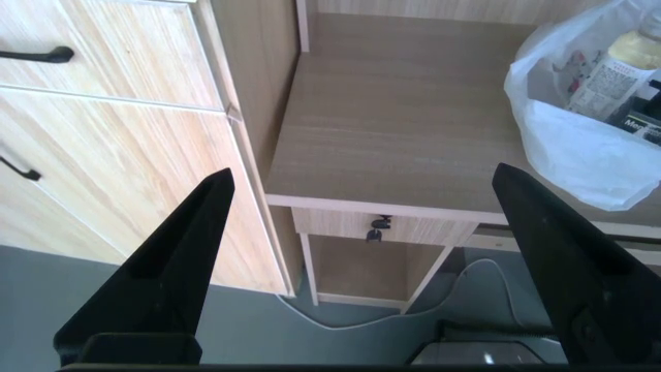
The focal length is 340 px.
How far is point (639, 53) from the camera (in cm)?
43.9
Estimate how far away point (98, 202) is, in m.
0.677
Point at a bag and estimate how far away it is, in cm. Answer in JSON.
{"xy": [600, 163], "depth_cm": 42.4}
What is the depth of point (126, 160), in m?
0.533
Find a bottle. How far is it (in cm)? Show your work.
Location: (625, 68)
Edges: (607, 53), (640, 86)
Apparent size = sqrt((640 - 607)^2 + (86 - 53)^2) = 47 px
Real size ≈ 6.3 cm
Distance = focal length * real size / apparent size = 340 * 6.3 / 47 = 45.6 cm
